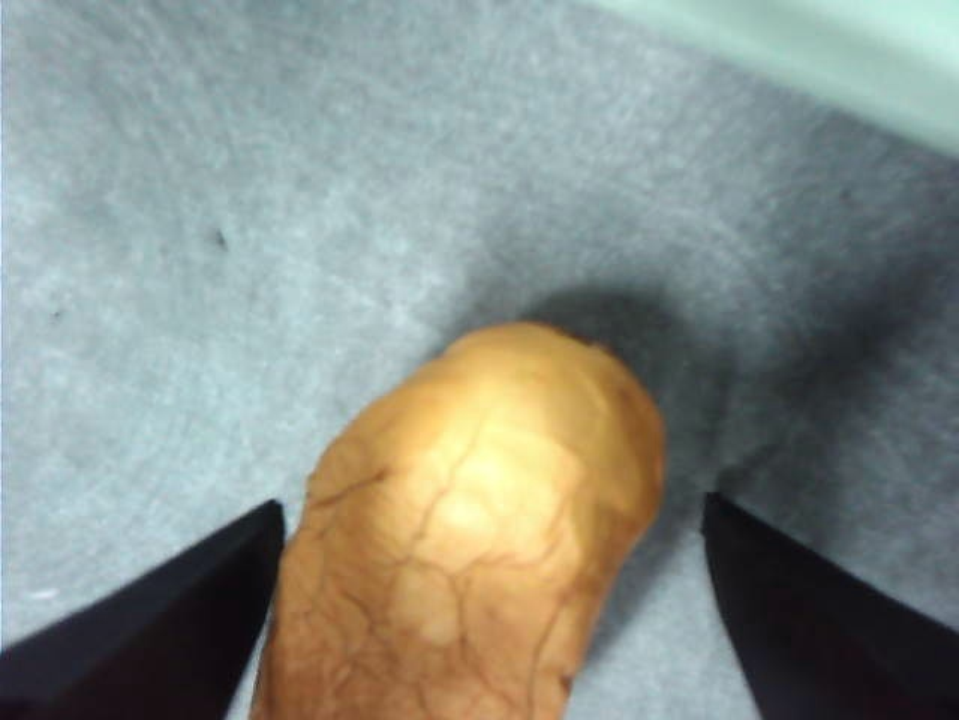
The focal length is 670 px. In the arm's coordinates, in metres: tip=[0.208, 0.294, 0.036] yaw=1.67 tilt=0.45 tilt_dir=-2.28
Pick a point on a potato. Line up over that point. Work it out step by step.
Potato: at (477, 509)
Spot straight below the gripper: (497, 520)
Error right in the image ≈ 0.007 m (as if seen from straight overhead; perspective puts the point's pixel left of the landing spot)
Error up in the image ≈ 0.011 m
Image right, in the arm's axes = (cos(yaw), sin(yaw)) = (cos(1.67), sin(1.67)) = (-0.099, 0.995)
Image up, in the arm's axes = (-sin(yaw), cos(yaw)) = (-0.995, -0.099)
Move = error right × image right + error up × image up = 0.007 × (-0.099, 0.995) + 0.011 × (-0.995, -0.099) = (-0.012, 0.006) m
Target = tip + move = (0.208, 0.294) + (-0.012, 0.006) = (0.196, 0.300) m
Distance to move = √((-0.012)² + 0.006²) = 0.013 m
Lined up before moving (within 0.02 m)? 0.013 < 0.02, so yes
